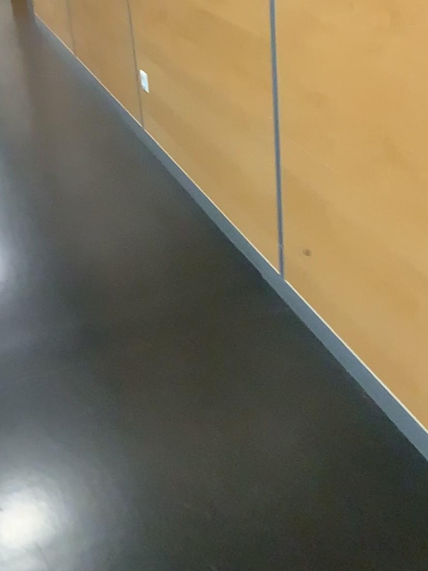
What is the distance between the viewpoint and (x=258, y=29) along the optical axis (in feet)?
7.54

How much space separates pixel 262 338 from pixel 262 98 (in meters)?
0.71

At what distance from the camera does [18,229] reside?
10.5ft

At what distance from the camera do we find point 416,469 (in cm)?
194

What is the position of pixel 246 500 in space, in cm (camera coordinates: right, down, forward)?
(7, 48, 190)

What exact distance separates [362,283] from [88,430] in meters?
0.79

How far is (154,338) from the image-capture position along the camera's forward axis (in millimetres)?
2505

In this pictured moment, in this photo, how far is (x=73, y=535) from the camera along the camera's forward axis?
1851 mm

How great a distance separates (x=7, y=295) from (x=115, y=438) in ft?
2.84

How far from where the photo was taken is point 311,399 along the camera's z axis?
2.20m

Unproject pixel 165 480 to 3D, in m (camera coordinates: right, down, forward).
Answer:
(-0.11, 0.46, 1.97)

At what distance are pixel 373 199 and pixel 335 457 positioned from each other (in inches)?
24.6

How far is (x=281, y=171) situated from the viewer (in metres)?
2.42

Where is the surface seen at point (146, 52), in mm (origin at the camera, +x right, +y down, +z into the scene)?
(-299, -1024, 3532)

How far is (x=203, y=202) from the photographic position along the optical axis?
128 inches

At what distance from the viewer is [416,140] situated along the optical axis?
1670 millimetres

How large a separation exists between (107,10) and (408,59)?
2.69 m
